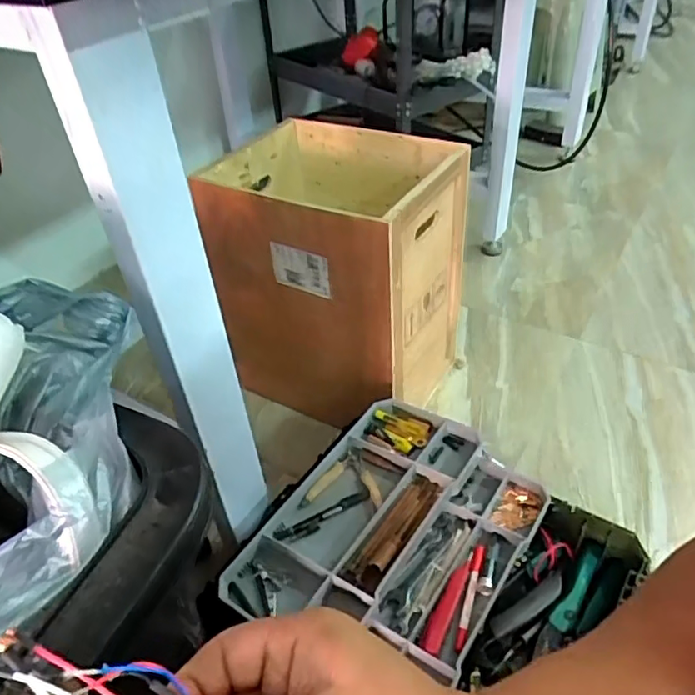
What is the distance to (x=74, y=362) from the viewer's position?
0.50m

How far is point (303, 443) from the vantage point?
3.669ft

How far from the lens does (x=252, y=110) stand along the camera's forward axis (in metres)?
1.77

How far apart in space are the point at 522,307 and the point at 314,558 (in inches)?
33.17

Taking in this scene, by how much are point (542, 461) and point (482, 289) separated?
1.595 ft

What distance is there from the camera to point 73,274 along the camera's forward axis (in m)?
1.35

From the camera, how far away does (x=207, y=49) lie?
1494 millimetres

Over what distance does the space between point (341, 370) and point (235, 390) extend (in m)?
0.30

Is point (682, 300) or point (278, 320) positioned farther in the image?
point (682, 300)

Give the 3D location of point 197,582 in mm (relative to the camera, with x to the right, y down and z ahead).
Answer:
(-241, 375, 943)

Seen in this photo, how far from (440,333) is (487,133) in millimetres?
986

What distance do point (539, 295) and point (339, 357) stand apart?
629 millimetres

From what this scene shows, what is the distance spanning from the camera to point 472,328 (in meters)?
1.31

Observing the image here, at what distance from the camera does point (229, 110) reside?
1.75 m

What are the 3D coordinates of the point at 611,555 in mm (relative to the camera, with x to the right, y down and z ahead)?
(373, 294, 834)

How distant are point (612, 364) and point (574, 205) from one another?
0.66m

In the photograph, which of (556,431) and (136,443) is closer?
(136,443)

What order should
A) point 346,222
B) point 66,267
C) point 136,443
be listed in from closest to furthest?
point 136,443, point 346,222, point 66,267

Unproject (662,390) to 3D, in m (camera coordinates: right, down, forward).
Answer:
(0.626, 0.085, 1.172)

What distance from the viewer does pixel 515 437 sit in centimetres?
107.4

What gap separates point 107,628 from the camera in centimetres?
33.6

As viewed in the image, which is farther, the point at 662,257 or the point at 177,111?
the point at 177,111

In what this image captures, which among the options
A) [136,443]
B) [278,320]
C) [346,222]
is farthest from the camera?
[278,320]
